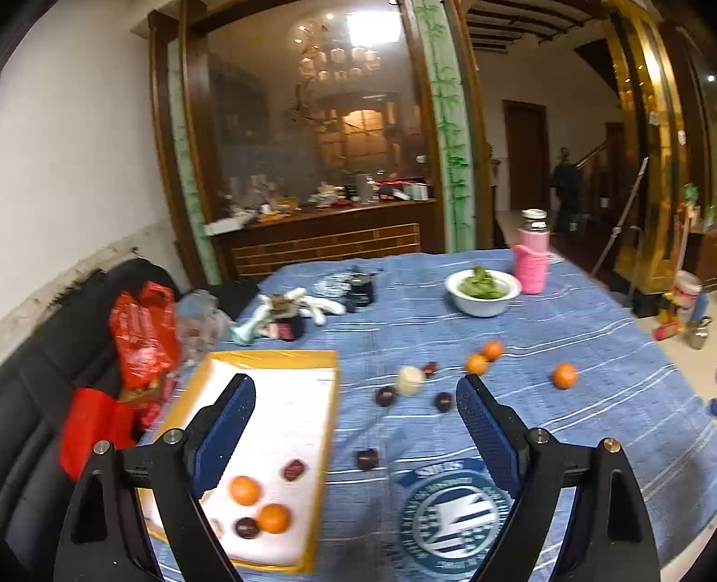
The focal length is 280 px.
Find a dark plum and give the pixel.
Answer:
[246,528]

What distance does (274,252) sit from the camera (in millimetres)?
1394

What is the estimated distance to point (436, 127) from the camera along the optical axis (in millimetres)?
1139

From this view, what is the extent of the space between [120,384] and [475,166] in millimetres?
1926

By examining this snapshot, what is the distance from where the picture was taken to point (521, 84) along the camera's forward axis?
327.2 cm

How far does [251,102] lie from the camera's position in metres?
1.21

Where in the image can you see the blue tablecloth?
(588,426)

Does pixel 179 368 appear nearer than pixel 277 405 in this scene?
No

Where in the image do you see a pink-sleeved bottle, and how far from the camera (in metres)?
[532, 261], 0.516 metres

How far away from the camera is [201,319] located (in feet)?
3.48

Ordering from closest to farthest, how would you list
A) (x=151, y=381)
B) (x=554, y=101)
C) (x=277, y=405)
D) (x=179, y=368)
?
(x=277, y=405) → (x=151, y=381) → (x=179, y=368) → (x=554, y=101)

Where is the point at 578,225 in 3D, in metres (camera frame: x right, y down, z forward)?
(2.574, -0.789, 2.502)

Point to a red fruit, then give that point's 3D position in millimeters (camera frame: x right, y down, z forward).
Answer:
[294, 470], at (-72, 202, 267)

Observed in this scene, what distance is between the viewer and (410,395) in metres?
0.36

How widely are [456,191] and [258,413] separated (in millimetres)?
1412

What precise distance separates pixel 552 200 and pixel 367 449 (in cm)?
549.4

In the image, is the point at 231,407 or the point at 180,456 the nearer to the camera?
the point at 180,456

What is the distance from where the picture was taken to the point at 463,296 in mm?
495

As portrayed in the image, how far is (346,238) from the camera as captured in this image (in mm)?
1345

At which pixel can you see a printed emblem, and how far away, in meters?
(454,518), 0.197 meters

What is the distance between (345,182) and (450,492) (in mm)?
1424

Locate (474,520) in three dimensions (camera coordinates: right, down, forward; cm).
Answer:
(11.4, 22.3, 18.9)
